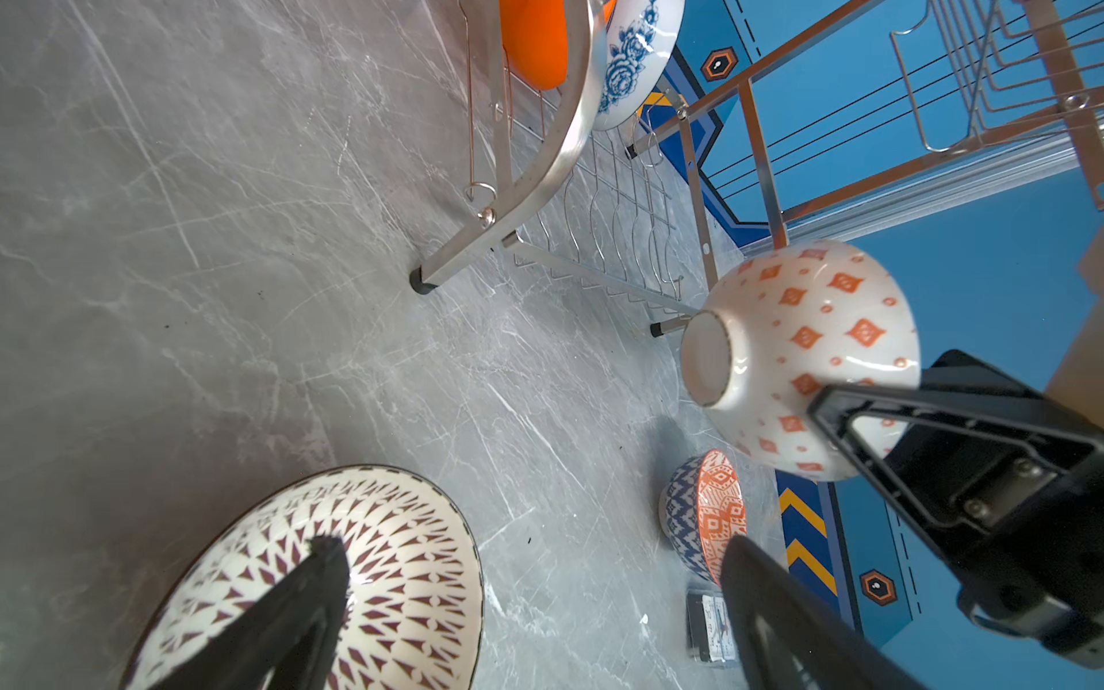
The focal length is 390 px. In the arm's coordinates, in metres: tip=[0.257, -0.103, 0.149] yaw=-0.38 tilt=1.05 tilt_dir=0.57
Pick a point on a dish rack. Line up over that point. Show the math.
Dish rack: pixel (580, 217)
Where the gripper would land: (346, 525)
Error right in the image ≈ 0.204 m
Error up in the image ≈ 0.257 m
Image right, in the arm's axes = (cos(yaw), sin(yaw)) = (cos(-0.38), sin(-0.38)) = (0.929, -0.371)
Image up, in the arm's axes = (-sin(yaw), cos(yaw)) = (0.371, 0.929)
Move = error right × image right + error up × image up = 0.204 × (0.929, -0.371) + 0.257 × (0.371, 0.929) = (0.285, 0.163) m
New position = tip + move = (0.257, -0.103) + (0.285, 0.163) = (0.542, 0.060) m
Distance to move = √(0.285² + 0.163²) = 0.328 m
Already lined up (within 0.02 m)? 0.328 ≥ 0.02, so no
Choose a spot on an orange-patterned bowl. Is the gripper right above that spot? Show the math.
Orange-patterned bowl: pixel (687, 509)
Where the gripper would land: (346, 525)
Error right in the image ≈ 0.286 m
Error up in the image ≈ -0.009 m (measured parallel to the ground, though from here the point appears above the landing spot)
Image right, in the arm's axes = (cos(yaw), sin(yaw)) = (cos(-0.38), sin(-0.38)) = (0.929, -0.371)
Image up, in the arm's axes = (-sin(yaw), cos(yaw)) = (0.371, 0.929)
Move = error right × image right + error up × image up = 0.286 × (0.929, -0.371) + (-0.009) × (0.371, 0.929) = (0.262, -0.114) m
New position = tip + move = (0.257, -0.103) + (0.262, -0.114) = (0.519, -0.217) m
Distance to move = √(0.262² + (-0.114)²) = 0.286 m
Lined up (within 0.02 m)? 0.286 ≥ 0.02, so no
